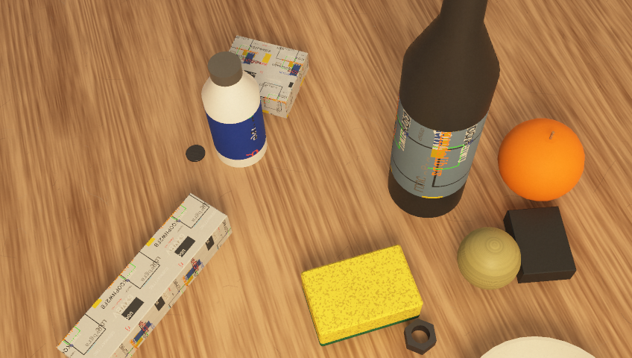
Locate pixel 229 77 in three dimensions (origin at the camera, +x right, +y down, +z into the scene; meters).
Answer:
(-0.077, -0.090, 0.627)

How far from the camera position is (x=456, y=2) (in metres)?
0.48

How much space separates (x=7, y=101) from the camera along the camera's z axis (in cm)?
78.5

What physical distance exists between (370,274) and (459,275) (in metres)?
0.09

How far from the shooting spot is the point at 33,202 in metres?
0.72

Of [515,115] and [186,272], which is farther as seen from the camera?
[515,115]

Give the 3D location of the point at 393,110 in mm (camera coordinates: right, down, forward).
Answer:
(84, -74, 766)

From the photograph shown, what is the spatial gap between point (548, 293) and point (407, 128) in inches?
8.36

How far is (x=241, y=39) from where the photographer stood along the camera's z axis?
2.578 feet

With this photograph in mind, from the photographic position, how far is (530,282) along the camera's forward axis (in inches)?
26.03

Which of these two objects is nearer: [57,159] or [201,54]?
[57,159]

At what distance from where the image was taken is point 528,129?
66.7 centimetres

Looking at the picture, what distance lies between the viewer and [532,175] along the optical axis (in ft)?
2.15

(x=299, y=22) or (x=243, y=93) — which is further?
(x=299, y=22)

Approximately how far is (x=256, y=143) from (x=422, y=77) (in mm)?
226

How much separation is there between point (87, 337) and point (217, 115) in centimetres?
22.6

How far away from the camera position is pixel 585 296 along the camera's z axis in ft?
2.15
